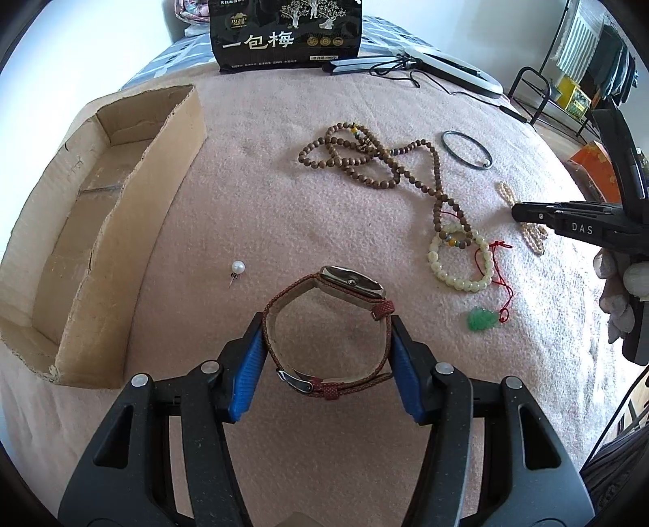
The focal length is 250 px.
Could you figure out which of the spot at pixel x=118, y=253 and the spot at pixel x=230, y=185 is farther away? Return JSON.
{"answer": "spot at pixel x=230, y=185"}

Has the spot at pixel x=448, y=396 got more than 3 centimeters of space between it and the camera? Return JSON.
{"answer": true}

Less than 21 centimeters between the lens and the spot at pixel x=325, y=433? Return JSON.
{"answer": true}

